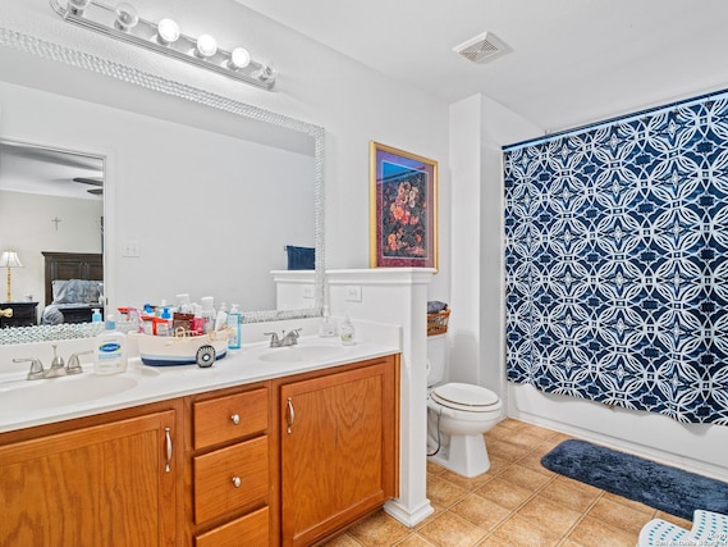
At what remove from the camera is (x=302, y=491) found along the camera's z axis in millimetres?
1539

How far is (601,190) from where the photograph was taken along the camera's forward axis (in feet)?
8.53

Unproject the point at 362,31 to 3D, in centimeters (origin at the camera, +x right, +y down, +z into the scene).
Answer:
(-1, -126, 216)

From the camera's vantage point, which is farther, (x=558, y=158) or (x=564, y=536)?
(x=558, y=158)

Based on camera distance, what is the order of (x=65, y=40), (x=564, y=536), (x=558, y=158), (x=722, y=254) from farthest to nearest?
1. (x=558, y=158)
2. (x=722, y=254)
3. (x=564, y=536)
4. (x=65, y=40)

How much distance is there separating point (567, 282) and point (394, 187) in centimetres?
131

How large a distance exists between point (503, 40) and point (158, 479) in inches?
99.8

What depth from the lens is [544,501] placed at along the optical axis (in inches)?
81.0

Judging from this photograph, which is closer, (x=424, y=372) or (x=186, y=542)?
(x=186, y=542)

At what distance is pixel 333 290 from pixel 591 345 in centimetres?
171

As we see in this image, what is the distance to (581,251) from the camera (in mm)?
2701

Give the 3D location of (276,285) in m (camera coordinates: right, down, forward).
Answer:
(-0.44, 0.06, 2.06)

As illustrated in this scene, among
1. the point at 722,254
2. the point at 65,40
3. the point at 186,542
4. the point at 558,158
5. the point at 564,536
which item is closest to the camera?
the point at 186,542

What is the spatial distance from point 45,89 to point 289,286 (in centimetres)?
123

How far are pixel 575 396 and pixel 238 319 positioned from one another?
2.27 m

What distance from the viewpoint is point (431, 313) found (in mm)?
2595

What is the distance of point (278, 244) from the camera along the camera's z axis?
206cm

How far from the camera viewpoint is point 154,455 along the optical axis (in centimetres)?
117

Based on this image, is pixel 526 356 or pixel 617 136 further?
pixel 526 356

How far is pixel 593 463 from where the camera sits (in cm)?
243

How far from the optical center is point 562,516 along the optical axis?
6.34ft

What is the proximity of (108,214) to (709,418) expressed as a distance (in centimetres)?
307

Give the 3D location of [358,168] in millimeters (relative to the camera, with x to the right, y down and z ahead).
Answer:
(-33, -616, 2428)
